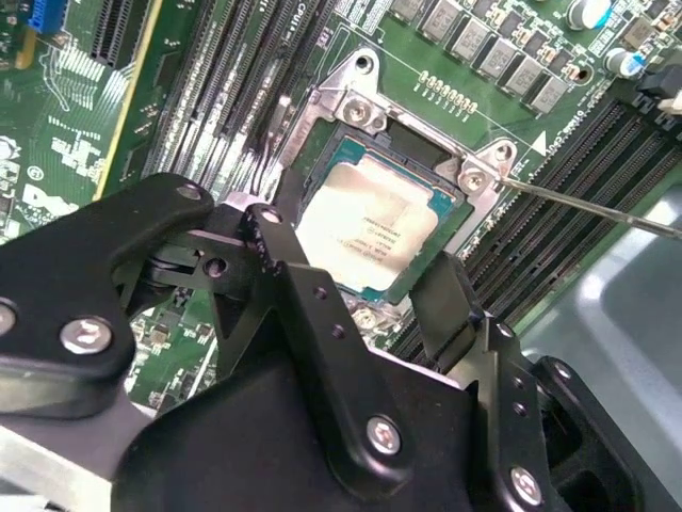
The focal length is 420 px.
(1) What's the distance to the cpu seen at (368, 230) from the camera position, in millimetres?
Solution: 152
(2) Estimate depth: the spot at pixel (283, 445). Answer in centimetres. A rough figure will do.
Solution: 6
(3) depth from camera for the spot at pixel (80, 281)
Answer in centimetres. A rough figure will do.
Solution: 7
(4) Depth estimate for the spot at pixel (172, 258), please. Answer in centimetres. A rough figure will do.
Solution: 9
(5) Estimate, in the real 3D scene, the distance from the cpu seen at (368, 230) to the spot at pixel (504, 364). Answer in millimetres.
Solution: 70
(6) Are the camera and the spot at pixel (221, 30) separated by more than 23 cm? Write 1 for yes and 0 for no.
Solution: 0
